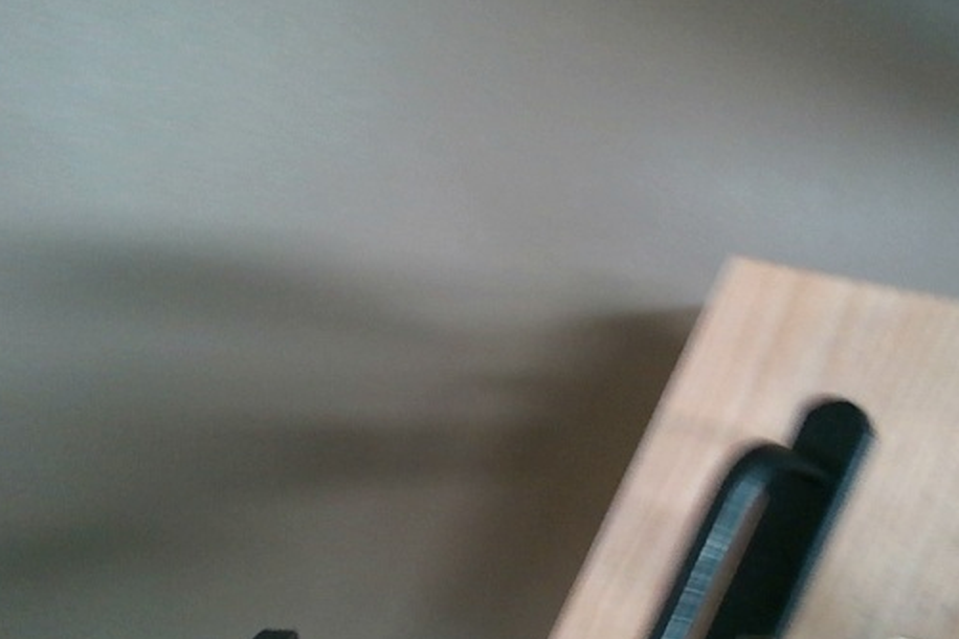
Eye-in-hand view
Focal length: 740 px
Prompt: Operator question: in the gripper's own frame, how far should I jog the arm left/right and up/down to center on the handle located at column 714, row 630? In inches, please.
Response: Right: 2.2 inches; down: 1.2 inches

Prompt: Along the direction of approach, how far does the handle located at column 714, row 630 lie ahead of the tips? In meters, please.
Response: 0.043 meters

